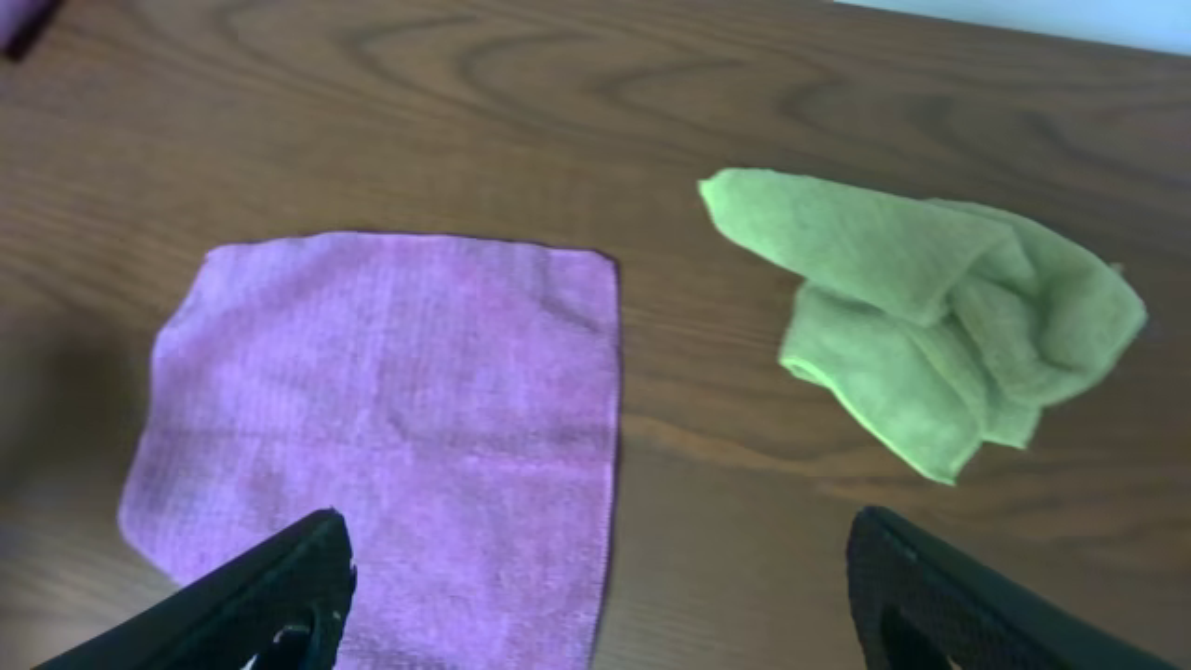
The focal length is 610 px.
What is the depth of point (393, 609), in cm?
36.1
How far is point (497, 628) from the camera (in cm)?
35.6
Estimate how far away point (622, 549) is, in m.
0.366
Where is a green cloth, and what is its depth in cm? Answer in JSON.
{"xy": [964, 322], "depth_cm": 35.0}
